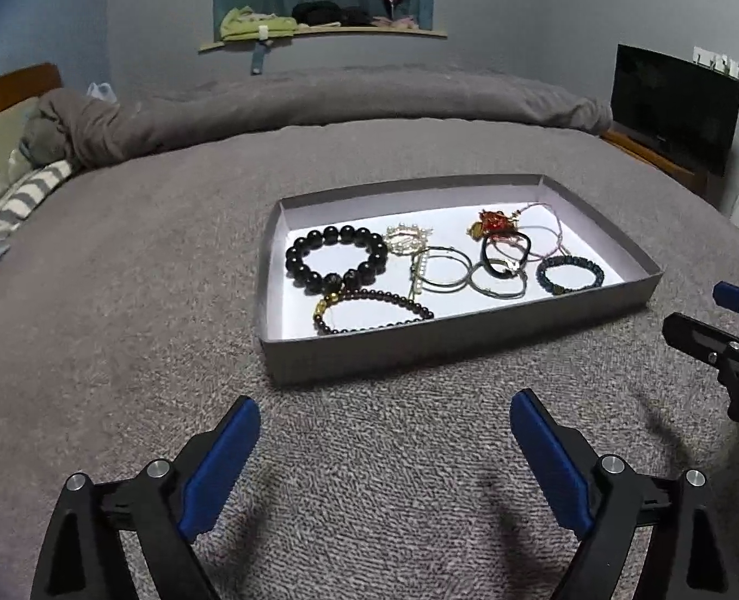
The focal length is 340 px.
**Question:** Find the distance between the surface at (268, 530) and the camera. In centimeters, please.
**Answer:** 11.5 centimeters

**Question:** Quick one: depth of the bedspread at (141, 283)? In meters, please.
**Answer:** 0.257 meters

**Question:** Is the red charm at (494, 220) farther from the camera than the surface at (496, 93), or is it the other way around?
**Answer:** the surface at (496, 93)

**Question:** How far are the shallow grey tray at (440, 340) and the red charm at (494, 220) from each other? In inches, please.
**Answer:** 6.7 inches

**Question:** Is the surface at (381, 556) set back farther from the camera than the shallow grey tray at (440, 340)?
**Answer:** no

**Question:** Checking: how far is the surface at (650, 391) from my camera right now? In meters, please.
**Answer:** 0.146 meters

